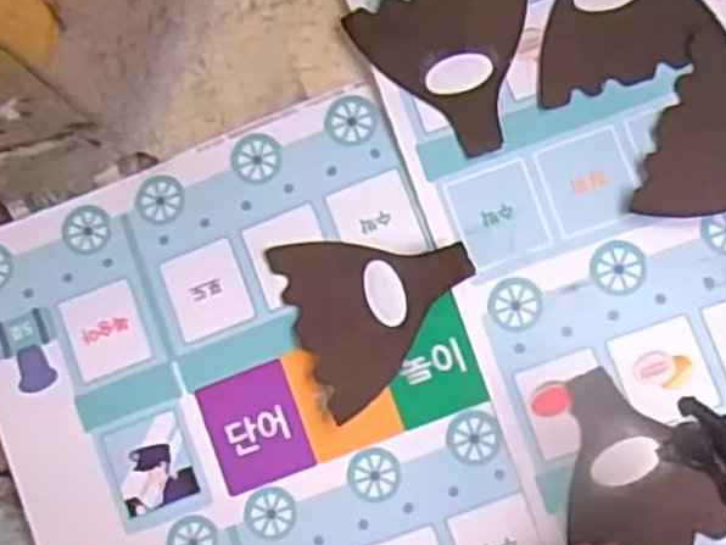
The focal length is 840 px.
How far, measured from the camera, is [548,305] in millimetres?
608

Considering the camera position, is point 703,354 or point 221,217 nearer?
point 703,354

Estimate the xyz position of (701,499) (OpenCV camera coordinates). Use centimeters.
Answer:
(23.2, 15.6, 57.3)

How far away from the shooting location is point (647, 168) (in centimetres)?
60.8

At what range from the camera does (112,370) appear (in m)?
0.649

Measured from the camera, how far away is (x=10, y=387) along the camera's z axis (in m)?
0.651

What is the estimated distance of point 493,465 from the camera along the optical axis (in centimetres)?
60.2

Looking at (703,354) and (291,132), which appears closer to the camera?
(703,354)

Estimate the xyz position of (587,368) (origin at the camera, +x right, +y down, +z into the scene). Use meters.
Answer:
(0.161, 0.069, 0.603)

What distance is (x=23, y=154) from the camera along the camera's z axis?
0.635 meters

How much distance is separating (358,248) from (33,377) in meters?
0.273

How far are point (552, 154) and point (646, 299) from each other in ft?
0.408

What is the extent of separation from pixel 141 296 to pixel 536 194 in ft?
1.017

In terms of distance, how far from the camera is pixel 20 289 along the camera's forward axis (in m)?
0.664

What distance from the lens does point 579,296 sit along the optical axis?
605 mm

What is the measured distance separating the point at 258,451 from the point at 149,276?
16.0 cm

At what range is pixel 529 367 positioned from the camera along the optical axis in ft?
1.998

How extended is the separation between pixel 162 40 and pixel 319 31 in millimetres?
119

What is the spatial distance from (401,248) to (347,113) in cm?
11.0

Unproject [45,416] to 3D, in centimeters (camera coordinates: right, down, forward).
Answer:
(-24.6, 11.2, 64.8)
